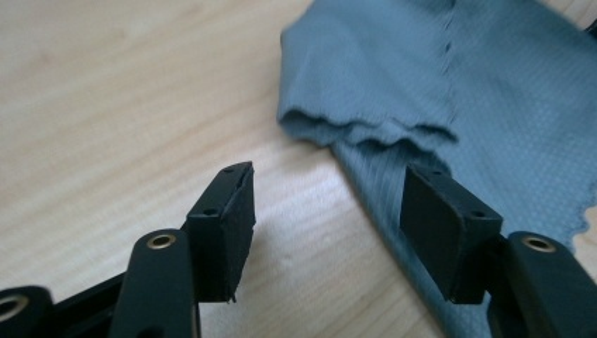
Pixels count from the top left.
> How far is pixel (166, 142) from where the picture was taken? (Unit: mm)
Its depth is about 138 mm.
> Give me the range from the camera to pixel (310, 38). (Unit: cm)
Looks like 12.6 cm.
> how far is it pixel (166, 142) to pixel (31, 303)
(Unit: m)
Straight line: 0.093 m.
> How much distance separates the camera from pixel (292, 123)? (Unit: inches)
Maybe 5.0 in.
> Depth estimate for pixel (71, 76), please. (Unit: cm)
16.4 cm.
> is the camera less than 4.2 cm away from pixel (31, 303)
Nope.
